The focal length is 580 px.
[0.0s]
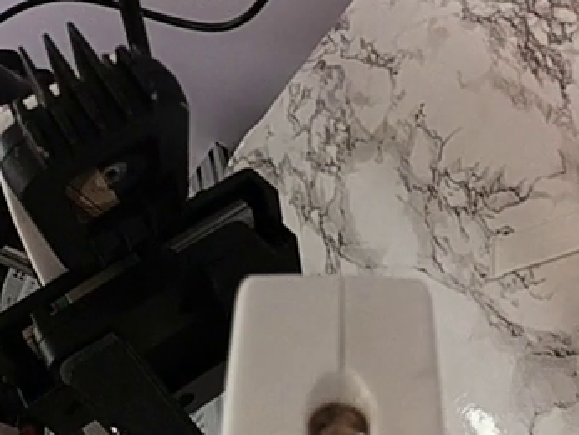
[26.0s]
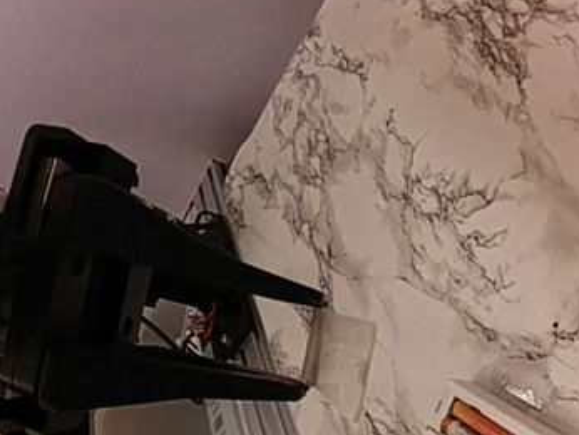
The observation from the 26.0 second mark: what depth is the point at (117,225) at Close to 16.6 centimeters.
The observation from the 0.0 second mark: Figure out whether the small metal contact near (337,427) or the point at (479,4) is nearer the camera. The small metal contact near (337,427) sits closer.
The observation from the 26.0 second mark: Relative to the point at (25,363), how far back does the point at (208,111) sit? The point at (208,111) is farther by 57.6 centimeters.
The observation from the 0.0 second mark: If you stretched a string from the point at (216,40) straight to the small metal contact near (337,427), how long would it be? It's about 65.8 centimeters.
